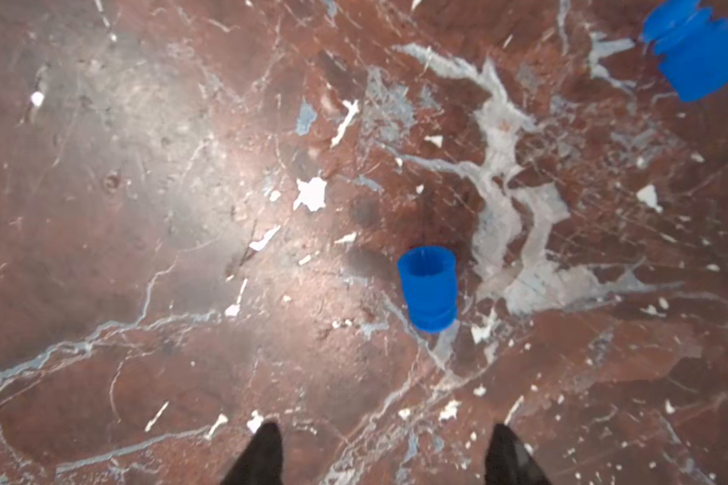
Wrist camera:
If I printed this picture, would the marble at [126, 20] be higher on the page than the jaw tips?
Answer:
Yes.
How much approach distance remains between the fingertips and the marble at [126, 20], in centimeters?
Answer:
The approach-axis offset between the TCP and the marble at [126, 20] is 6.2 centimeters.
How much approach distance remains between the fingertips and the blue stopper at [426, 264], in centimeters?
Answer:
The approach-axis offset between the TCP and the blue stopper at [426, 264] is 3.8 centimeters.
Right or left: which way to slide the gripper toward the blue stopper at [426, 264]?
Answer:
Measured against the claw, the blue stopper at [426, 264] lies right.
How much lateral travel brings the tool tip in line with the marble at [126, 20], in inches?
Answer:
Lining my fingers up with the marble at [126, 20] takes a sideways move of 2.8 inches to the left.
